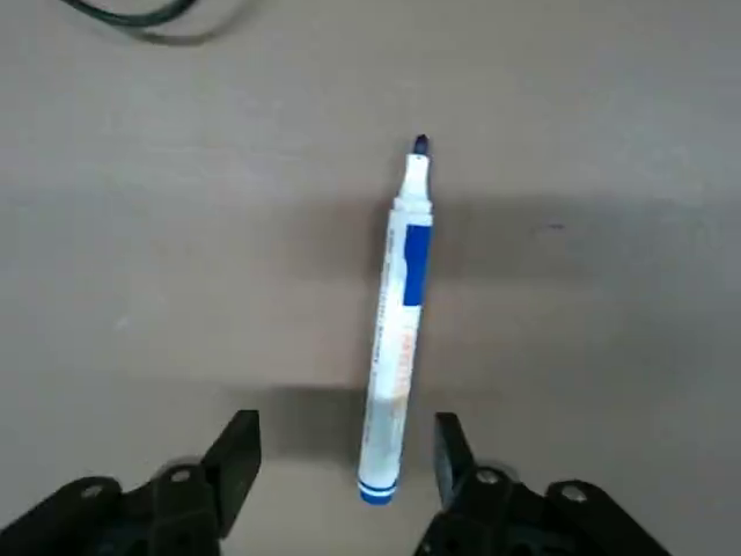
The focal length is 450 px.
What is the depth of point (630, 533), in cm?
8.5
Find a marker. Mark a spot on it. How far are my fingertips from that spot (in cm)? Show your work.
Where the fingertips would meet: at (348, 430), depth ≈ 15.6 cm
Marker: at (395, 336), depth ≈ 16.0 cm
Ahead = object depth − fingertip depth = 16.0 − 15.6 = 0.4 cm
Right of the fingertips ≈ 1.6 cm
Down from the fingertips ≈ -3.2 cm
Straight-line distance = √(ahead² + right² + down²) = √(0.4² + 1.6² + (-3.2)²) = 3.6 cm
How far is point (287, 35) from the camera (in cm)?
15.4
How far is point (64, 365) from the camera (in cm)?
17.6
